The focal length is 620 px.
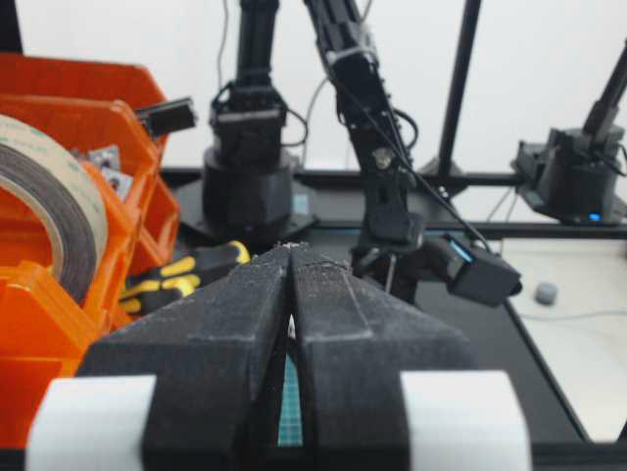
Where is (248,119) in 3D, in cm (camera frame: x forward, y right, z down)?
(70.8, -6.1, -12.8)

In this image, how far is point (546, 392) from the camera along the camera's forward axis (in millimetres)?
590

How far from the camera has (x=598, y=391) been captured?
160.2 cm

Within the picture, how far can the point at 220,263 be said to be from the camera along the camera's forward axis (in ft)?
1.57

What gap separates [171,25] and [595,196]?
1141 mm

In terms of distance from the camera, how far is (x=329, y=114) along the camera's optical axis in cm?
176.1

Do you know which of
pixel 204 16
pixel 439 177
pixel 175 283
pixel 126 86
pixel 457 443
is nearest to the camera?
pixel 457 443

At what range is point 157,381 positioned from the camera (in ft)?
0.18

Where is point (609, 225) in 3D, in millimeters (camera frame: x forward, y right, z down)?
(838, 415, -9)

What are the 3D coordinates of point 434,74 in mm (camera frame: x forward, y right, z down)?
(1693, 360, -429)

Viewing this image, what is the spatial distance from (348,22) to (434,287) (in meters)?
0.33

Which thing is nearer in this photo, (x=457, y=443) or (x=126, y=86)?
(x=457, y=443)

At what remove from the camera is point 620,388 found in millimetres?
1609

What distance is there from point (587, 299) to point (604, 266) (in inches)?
8.82

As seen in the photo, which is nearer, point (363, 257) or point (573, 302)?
point (363, 257)

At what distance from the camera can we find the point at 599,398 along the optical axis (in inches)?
62.16

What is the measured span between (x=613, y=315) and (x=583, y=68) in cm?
72.9

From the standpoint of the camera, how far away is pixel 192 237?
0.77 m

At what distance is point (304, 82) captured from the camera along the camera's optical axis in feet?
5.50

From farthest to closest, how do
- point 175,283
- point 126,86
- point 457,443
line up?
1. point 126,86
2. point 175,283
3. point 457,443

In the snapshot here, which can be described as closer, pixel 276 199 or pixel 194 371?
pixel 194 371

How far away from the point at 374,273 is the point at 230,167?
9.41 inches

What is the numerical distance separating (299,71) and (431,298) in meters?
1.08
